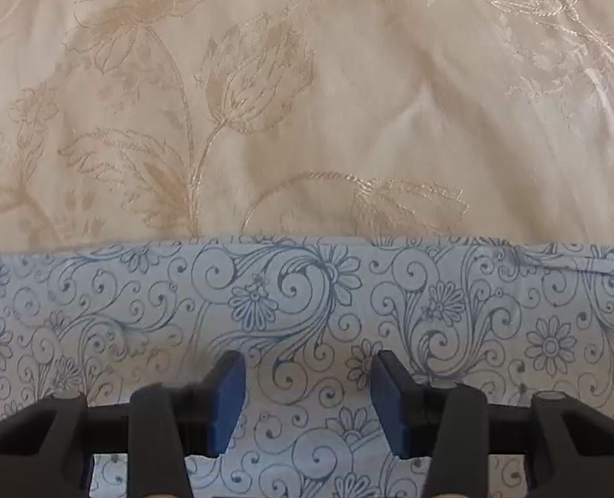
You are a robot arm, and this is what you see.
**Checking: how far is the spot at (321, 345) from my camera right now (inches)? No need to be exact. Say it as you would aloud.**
Seven inches

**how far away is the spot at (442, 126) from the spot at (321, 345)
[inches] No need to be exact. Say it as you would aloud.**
Four inches

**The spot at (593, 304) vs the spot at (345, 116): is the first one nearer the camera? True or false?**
True

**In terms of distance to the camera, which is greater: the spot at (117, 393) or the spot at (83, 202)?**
The spot at (83, 202)

